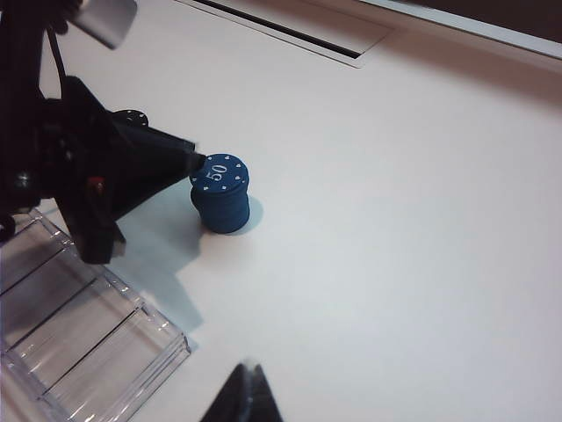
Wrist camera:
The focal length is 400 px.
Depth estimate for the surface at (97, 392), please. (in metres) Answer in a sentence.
It's about 0.234 m away.
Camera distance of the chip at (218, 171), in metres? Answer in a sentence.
That's 0.279 m.
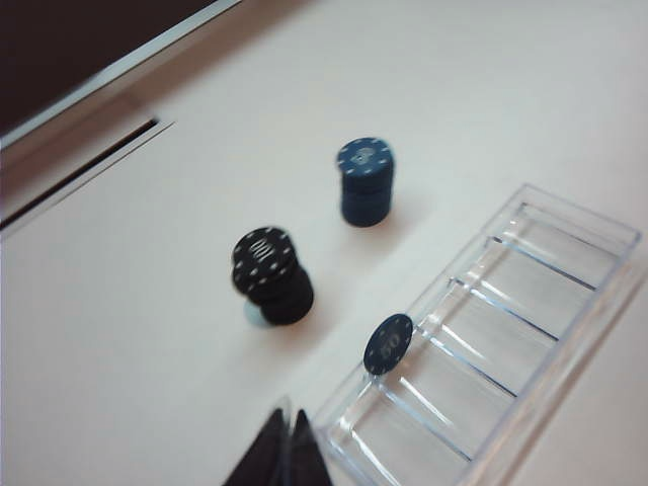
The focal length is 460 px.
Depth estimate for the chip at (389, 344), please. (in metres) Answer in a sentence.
It's about 0.257 m away.
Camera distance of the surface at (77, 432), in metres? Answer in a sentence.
That's 0.291 m.
